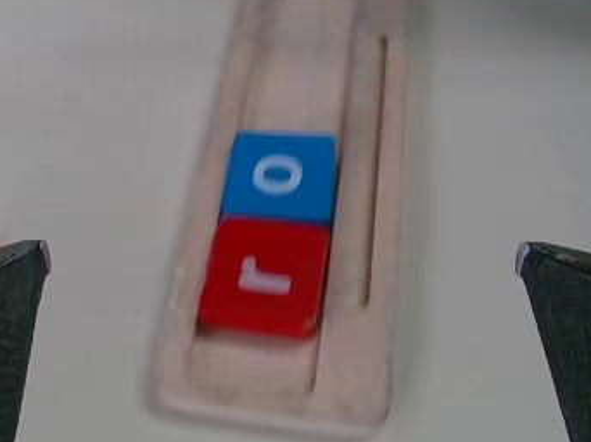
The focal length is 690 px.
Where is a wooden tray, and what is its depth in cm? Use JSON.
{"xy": [310, 57], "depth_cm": 22.7}
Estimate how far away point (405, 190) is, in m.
0.197
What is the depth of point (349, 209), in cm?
19.3
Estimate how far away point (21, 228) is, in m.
0.194
